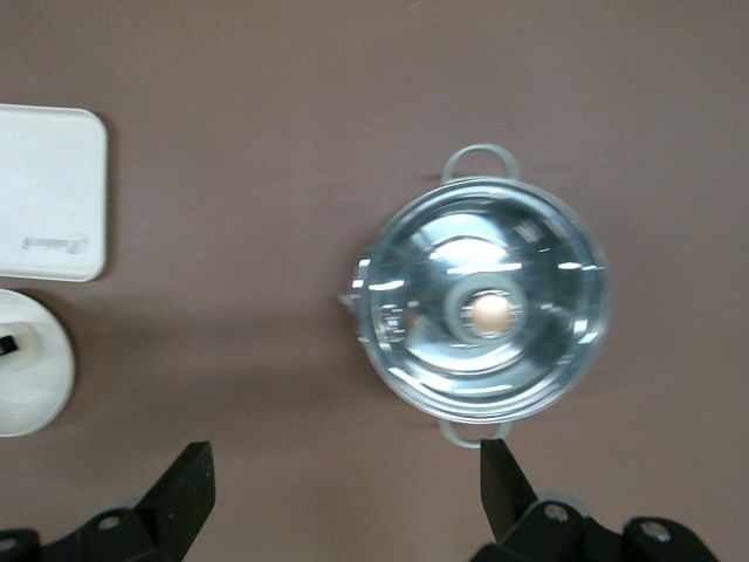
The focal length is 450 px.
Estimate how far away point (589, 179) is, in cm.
55.4
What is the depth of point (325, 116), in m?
0.56
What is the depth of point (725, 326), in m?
0.56
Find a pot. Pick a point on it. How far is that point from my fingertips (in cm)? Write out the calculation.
Where the fingertips would meet: pixel (347, 447), depth ≈ 16.4 cm
Pot: pixel (487, 310), depth ≈ 40.3 cm
Forward = object depth - fingertip depth = 40.3 - 16.4 = 23.9 cm
Right of the fingertips ≈ 10.8 cm
Down from the fingertips ≈ -3.5 cm
Distance = √(forward² + right² + down²) = √(23.9² + 10.8² + (-3.5)²) = 26.5 cm
